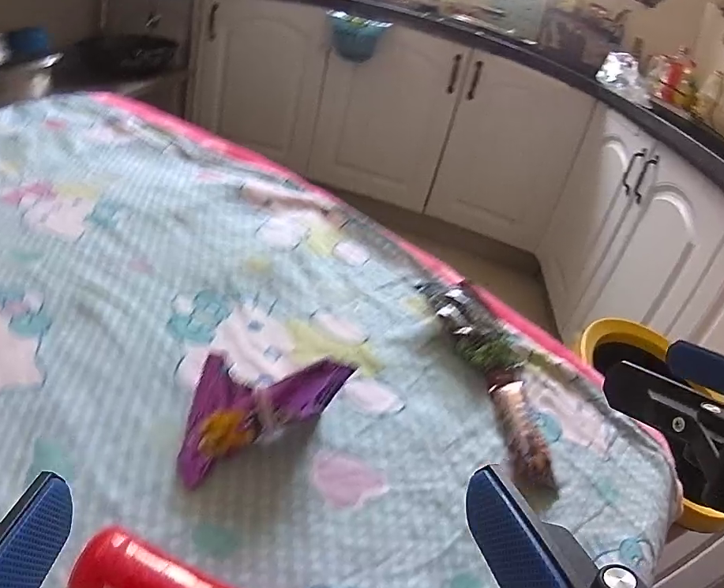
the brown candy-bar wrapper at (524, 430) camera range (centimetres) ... 26.2
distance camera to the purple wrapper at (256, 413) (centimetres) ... 19.8
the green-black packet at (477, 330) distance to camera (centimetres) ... 30.7
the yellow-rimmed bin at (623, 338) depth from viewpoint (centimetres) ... 52.6
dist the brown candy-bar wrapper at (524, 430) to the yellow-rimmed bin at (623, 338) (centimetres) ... 34.8
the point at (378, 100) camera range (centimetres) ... 143.9
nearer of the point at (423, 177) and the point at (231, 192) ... point at (231, 192)
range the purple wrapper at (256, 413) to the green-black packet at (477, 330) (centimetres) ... 16.4
